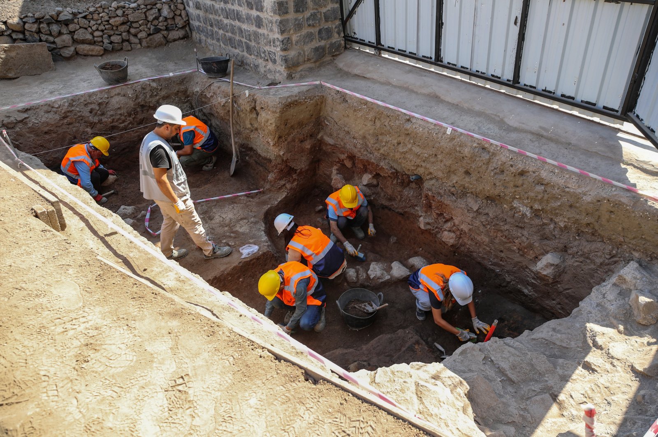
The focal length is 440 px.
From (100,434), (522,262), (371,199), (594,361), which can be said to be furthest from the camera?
(371,199)

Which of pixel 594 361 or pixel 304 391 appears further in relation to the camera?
pixel 594 361

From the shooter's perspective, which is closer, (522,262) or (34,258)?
(34,258)

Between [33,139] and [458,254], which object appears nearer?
[458,254]

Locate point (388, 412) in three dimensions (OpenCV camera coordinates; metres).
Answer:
(0.31, 1.00, 2.28)

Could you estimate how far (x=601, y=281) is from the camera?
13.3 ft

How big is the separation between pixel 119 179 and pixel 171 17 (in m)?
3.48

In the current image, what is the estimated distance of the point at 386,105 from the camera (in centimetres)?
553

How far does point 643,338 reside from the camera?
312cm

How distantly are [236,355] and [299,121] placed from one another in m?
4.39

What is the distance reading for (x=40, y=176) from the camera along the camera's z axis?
4.84 metres

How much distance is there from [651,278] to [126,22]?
9072 mm

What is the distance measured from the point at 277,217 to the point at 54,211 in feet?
7.18

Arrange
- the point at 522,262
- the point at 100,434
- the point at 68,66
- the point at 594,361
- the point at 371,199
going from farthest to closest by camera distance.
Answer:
the point at 68,66 → the point at 371,199 → the point at 522,262 → the point at 594,361 → the point at 100,434

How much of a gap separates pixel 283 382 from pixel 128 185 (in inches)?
230

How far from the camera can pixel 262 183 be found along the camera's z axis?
675cm

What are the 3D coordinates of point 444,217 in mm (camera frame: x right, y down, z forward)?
(1405, -7, 5332)

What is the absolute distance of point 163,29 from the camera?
8547 millimetres

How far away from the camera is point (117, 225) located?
14.4 feet

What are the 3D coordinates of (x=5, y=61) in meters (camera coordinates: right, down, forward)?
(-5.48, -2.66, 7.43)

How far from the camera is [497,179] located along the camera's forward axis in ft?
15.0

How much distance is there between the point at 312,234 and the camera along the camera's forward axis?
4.96m

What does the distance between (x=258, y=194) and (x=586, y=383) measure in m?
4.87
